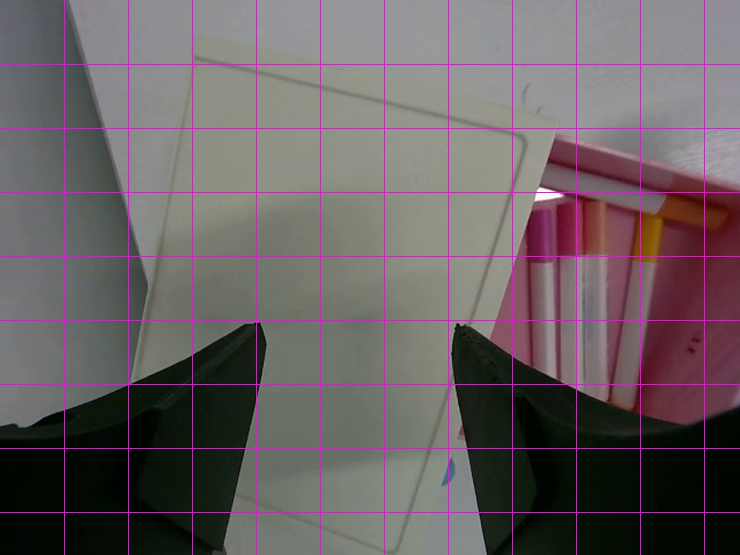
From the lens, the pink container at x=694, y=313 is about twenty-four centimetres away.
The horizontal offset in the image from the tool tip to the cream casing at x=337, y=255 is one centimetre to the left.
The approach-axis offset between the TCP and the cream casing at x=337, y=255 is six centimetres.
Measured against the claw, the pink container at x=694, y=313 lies right.
